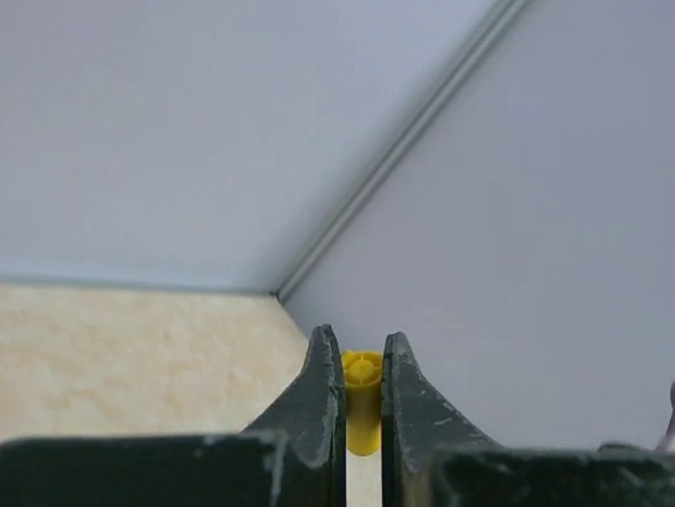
**Question:** Which is nearer in depth, the spot at (33,433) or the spot at (149,382)?
**Answer:** The spot at (33,433)

